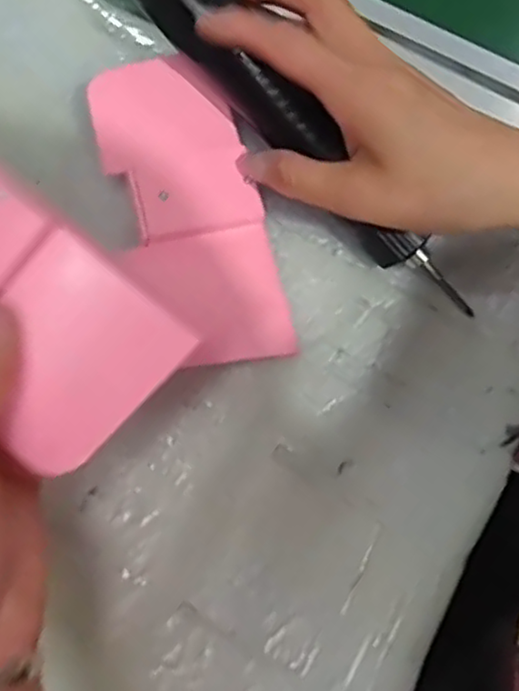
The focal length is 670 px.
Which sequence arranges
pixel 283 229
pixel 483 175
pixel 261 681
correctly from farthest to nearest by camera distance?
pixel 283 229 > pixel 261 681 > pixel 483 175

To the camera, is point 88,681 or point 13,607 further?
point 88,681

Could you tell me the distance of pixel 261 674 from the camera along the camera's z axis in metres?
0.311

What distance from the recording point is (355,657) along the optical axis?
1.031 ft

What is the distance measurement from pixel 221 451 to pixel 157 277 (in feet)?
0.285

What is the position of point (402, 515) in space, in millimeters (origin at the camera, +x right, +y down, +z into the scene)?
(62, 74, 330)

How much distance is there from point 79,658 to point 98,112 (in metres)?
0.252

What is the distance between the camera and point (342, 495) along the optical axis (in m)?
0.328

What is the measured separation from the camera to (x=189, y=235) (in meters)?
0.313

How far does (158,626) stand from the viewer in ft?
1.019

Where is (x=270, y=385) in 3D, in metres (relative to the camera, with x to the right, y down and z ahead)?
(0.004, 0.018, 0.334)

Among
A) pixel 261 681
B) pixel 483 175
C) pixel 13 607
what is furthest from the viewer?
pixel 261 681

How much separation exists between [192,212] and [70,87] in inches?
4.41

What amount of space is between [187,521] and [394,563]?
9.3cm

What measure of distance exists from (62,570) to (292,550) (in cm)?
10.3

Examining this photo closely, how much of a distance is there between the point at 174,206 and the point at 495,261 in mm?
172

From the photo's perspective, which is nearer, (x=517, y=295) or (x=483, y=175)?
(x=483, y=175)

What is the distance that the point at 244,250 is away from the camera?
1.047ft

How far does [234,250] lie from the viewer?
31.8 cm

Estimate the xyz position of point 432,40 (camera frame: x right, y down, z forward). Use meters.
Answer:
(0.101, -0.180, 0.391)

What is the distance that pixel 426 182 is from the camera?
28.2 centimetres

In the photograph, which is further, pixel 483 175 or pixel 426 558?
pixel 426 558

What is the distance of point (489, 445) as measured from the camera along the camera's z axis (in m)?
0.340
